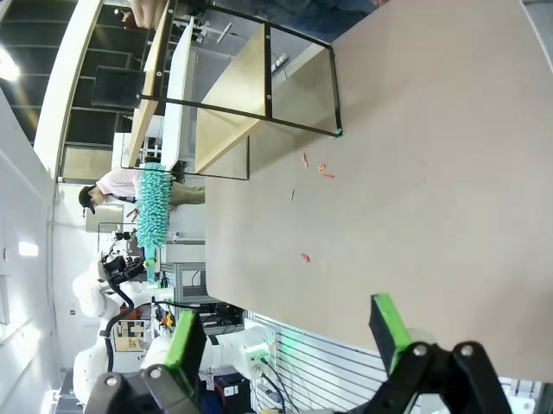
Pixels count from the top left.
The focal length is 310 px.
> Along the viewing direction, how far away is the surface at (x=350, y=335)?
approximately 52 cm
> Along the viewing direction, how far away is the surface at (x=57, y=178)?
approximately 445 cm
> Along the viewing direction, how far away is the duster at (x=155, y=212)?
approximately 93 cm
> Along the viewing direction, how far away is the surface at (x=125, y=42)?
approximately 488 cm
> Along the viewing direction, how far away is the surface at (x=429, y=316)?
approximately 38 cm
